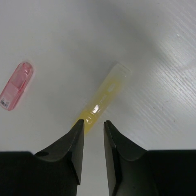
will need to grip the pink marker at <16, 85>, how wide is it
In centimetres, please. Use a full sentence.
The estimated width of the pink marker at <16, 85> is 2.8 centimetres.
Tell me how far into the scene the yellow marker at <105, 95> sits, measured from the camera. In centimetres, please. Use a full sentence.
The range from the camera to the yellow marker at <105, 95> is 20.2 centimetres.
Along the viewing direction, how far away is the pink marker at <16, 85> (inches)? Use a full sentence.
The camera sees the pink marker at <16, 85> at a depth of 9.2 inches.
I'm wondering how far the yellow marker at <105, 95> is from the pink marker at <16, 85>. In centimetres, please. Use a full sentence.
The direct distance between the pink marker at <16, 85> and the yellow marker at <105, 95> works out to 13.3 centimetres.
